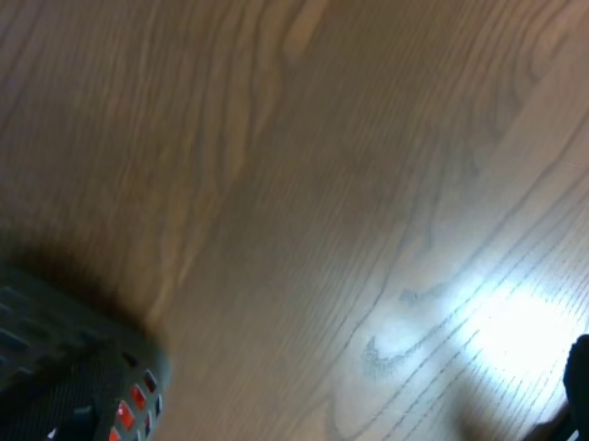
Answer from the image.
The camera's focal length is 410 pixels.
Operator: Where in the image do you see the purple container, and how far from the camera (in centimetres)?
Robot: There isn't a purple container in this view.
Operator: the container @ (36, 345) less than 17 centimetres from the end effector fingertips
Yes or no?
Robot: No.
